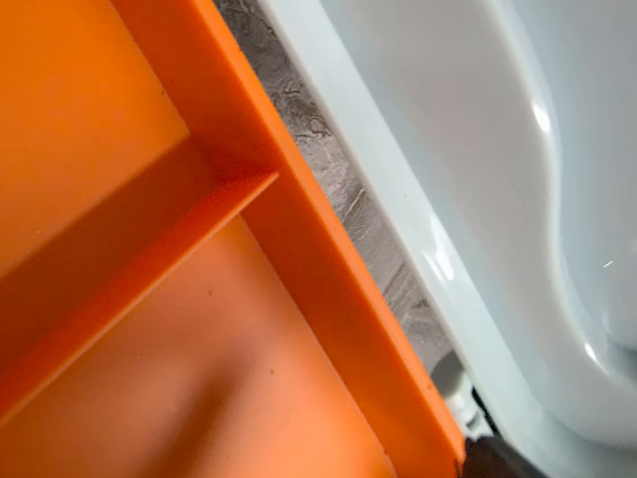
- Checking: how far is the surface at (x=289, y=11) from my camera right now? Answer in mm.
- The camera is 102 millimeters from the surface at (x=289, y=11).
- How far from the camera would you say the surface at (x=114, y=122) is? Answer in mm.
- Looks like 109 millimeters.
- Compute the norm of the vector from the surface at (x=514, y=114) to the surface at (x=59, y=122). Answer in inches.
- My estimate is 3.5 inches.
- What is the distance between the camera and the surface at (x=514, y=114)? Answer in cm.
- It's roughly 10.6 centimeters from the lens.
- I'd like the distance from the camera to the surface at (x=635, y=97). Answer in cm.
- About 10.4 centimeters from the camera.
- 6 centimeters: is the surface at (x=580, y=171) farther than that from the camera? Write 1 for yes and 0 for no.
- 1
